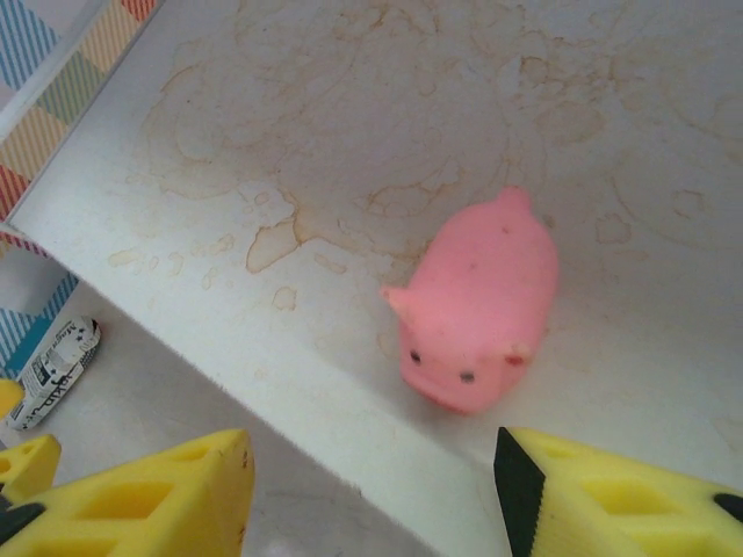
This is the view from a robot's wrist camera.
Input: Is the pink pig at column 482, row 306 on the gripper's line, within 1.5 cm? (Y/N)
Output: N
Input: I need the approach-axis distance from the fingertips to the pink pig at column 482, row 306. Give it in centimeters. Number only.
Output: 1.2
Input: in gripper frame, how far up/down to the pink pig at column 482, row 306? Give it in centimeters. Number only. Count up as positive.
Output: 2.7
